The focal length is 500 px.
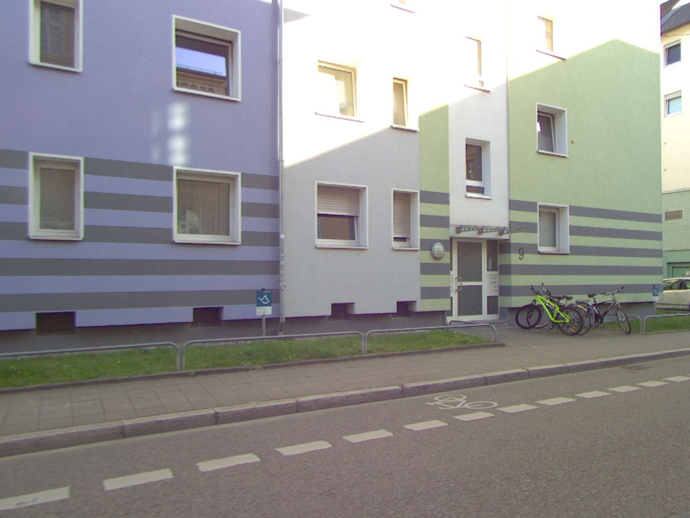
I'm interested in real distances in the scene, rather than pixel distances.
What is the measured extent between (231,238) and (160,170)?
6.02ft

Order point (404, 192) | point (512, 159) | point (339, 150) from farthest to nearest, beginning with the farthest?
point (512, 159), point (404, 192), point (339, 150)

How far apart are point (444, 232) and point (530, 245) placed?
3068mm

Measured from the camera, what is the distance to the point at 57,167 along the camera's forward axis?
29.1 ft

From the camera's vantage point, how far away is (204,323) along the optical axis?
983 centimetres

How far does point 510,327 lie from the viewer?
12572 mm

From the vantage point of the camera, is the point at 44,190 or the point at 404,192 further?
the point at 404,192

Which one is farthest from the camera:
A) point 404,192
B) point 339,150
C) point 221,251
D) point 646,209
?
point 646,209

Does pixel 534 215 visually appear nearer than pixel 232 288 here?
No

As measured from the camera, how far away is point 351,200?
11499mm

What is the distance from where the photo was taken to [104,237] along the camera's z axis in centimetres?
882

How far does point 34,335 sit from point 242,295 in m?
3.52

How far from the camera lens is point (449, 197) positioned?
41.3ft

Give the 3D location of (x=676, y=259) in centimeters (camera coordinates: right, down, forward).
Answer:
(1967, 0, 2929)

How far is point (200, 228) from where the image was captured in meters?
10.1

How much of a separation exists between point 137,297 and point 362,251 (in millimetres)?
4742

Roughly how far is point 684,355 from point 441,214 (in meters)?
5.79

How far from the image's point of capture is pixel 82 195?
28.5ft

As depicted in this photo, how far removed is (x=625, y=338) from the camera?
11243mm

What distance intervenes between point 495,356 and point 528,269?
5780 millimetres

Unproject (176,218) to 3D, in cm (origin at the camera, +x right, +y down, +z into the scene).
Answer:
(-327, -75, 982)

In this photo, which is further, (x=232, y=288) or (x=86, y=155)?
(x=232, y=288)

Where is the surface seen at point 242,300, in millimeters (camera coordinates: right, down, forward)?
(-2011, 785, 9959)
